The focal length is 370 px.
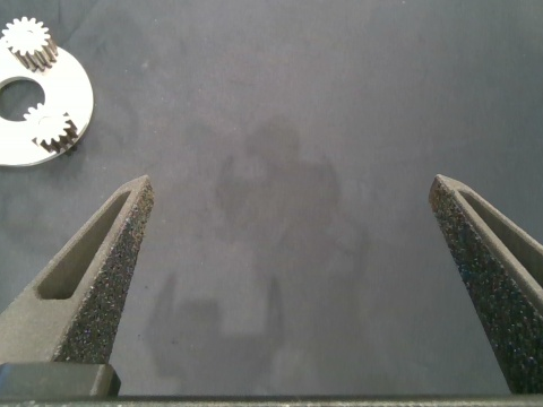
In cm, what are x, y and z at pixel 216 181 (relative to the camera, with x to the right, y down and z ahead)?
(-5.8, -2.3, 38.3)

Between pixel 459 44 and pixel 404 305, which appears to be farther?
pixel 459 44

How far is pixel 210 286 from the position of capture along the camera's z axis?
0.359 m

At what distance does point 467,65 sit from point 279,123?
269mm

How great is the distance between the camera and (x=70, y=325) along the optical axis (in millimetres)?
70

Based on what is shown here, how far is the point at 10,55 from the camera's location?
36.3 centimetres

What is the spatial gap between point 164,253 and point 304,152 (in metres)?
0.185

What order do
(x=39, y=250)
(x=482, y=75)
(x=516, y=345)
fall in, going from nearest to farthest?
(x=516, y=345) → (x=39, y=250) → (x=482, y=75)

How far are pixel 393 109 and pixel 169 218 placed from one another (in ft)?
0.953

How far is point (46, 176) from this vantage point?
35.1 cm

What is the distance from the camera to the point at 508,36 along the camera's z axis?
1.657ft

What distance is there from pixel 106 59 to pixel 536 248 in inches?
16.50

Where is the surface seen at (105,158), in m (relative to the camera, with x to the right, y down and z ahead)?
(-0.169, -0.045, 0.366)

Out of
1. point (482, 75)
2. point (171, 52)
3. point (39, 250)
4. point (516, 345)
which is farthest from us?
point (482, 75)

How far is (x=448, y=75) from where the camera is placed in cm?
47.2

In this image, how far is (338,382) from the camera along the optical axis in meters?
0.363

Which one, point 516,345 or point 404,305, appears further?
point 404,305

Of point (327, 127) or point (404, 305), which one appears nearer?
point (404, 305)

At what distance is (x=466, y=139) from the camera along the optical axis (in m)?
0.455

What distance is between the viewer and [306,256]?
0.384 meters

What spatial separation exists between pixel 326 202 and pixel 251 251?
0.320 ft

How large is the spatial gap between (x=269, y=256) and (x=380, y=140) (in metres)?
0.189

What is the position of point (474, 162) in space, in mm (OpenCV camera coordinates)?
(244, -50, 450)
